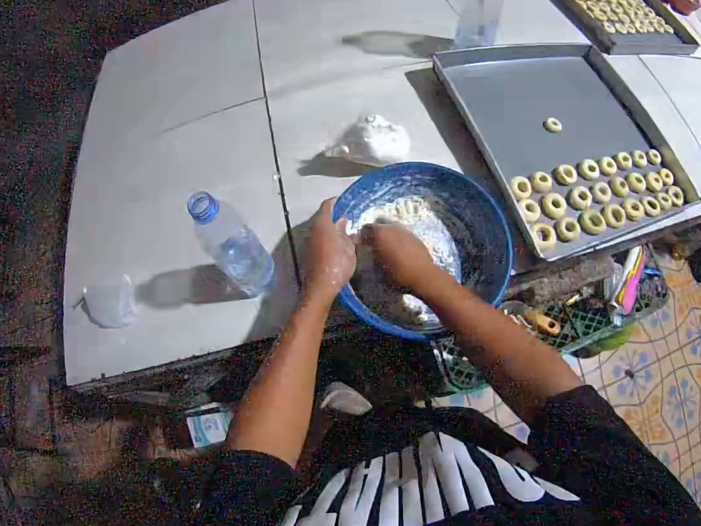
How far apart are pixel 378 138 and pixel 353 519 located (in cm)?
52.9

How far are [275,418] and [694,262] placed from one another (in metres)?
2.034

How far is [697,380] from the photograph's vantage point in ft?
4.041

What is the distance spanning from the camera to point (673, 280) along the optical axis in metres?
1.430

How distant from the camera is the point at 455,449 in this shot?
34.4 cm

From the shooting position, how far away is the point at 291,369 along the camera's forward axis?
0.446m

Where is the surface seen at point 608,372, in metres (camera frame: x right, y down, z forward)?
(1.075, 0.451, 1.327)

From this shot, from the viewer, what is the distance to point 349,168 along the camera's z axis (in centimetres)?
62.6

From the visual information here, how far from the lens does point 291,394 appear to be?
0.433 metres

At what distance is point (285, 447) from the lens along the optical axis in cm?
40.5

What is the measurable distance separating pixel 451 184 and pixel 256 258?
32.2 centimetres

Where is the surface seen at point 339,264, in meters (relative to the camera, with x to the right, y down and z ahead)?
(-0.014, 0.002, 0.487)

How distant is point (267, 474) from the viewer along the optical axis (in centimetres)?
38.5

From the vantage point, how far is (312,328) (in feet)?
1.506

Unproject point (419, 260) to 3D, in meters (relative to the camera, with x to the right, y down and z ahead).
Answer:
(0.089, -0.004, 0.504)
